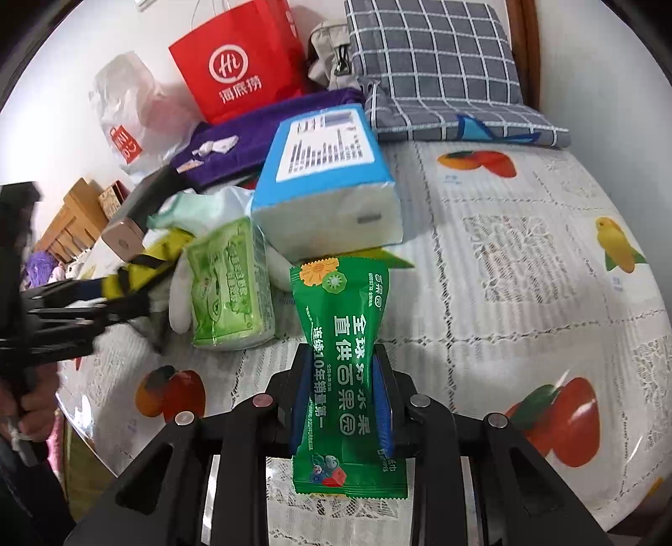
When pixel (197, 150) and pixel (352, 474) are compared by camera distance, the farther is pixel (197, 150).
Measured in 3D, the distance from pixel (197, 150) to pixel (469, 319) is fifty centimetres.
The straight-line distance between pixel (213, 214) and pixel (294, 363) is fourteen centimetres.
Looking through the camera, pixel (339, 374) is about eleven centimetres away.
